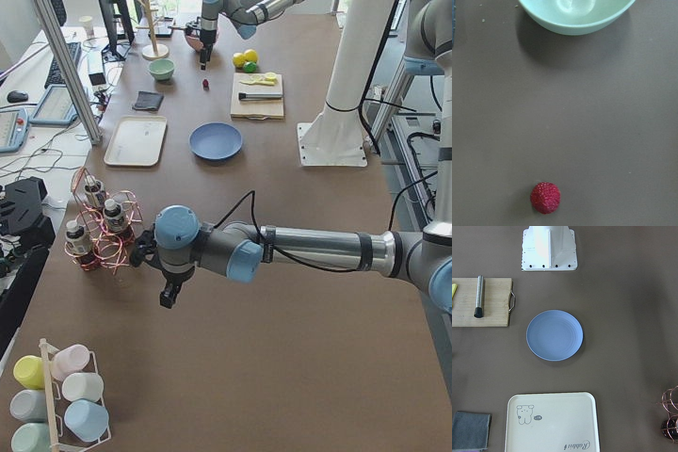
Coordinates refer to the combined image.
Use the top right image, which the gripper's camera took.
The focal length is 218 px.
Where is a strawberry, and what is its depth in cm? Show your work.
Pixel: (545, 198)
Edges: (530, 198), (560, 198)
Apparent size = 560 - 530 = 30 px
Physical size ≈ 3.2 cm
Distance = focal length × physical size / apparent size = 218 × 3.2 / 30 = 23.3 cm
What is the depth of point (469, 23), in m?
0.280
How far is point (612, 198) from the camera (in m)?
0.238
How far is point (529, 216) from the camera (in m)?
0.244
